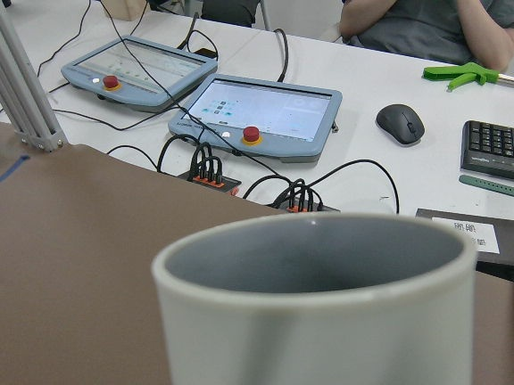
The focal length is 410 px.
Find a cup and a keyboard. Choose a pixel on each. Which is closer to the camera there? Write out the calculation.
Cup: at (312, 322), depth: about 8.4 cm
Keyboard: at (513, 151), depth: about 73.7 cm
Compare the depths: 8.4 < 73.7
Closer: cup
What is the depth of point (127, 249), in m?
0.479
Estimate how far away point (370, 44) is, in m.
1.279
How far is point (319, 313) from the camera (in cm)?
8.4
